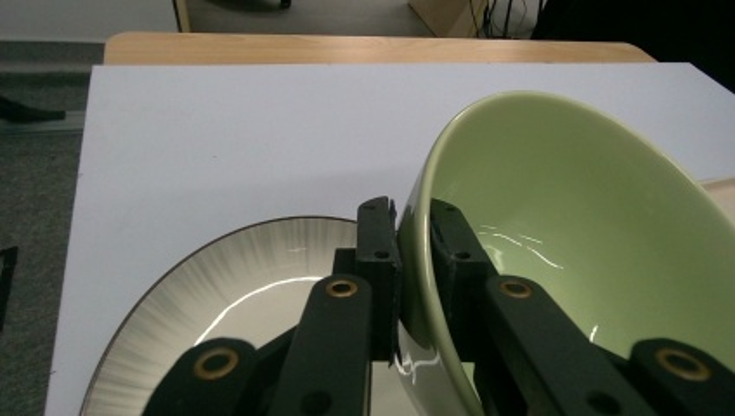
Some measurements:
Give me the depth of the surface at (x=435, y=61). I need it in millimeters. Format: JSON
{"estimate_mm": 455}
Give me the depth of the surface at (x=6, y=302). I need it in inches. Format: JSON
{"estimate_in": 29.1}
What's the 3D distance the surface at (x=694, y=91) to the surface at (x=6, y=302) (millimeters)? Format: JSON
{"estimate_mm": 1241}
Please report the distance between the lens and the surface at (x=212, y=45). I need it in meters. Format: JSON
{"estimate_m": 0.386}
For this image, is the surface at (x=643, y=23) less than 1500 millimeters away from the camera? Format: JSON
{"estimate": true}
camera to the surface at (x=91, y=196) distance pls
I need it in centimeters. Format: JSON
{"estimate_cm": 22.8}
